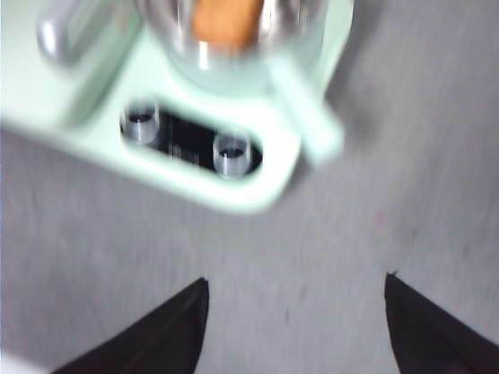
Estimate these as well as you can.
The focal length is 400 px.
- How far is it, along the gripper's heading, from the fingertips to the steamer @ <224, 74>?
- roughly 22.4 centimeters
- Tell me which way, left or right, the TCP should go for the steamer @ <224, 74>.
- left
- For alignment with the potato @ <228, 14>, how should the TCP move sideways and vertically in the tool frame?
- left: 5.1 centimeters; up: 8.8 centimeters
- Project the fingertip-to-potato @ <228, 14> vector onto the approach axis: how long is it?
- roughly 23.9 centimeters
